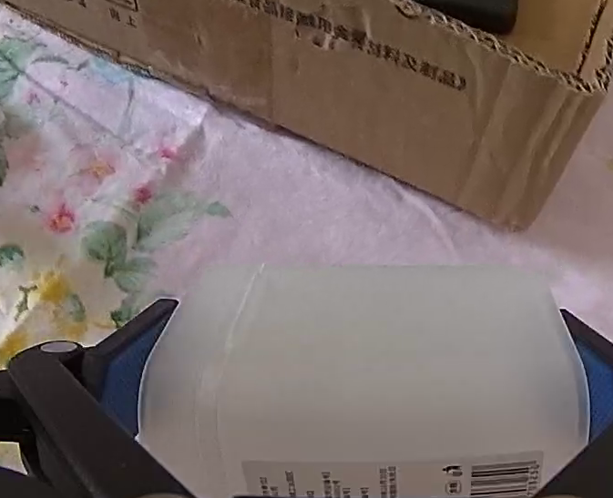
Input: Is point (531, 205) more distant from the camera than 400 millimeters? Answer yes or no.
Output: No.
Input: What's the range from the camera to point (459, 259)? (in millimetres)
Output: Approx. 226 millimeters.
Input: How far apart are point (312, 134) and point (3, 132) in real space, point to point? (in millimetres)
Output: Approx. 121 millimeters.
Input: Which one is more in the foreground, point (73, 468) or point (312, 134)?
Output: Point (73, 468).
Input: In three-dimensional space, how far apart are point (459, 259) and point (531, 205)? (in millimetres)
Output: Approx. 32 millimeters.
Input: What's the distance between point (43, 207) and point (600, 305)? (in millimetres)
Output: Approx. 197 millimeters.
Input: What depth would a depth sensor at the camera report for point (43, 207)? (in millimetres)
Output: Approx. 229 millimeters.
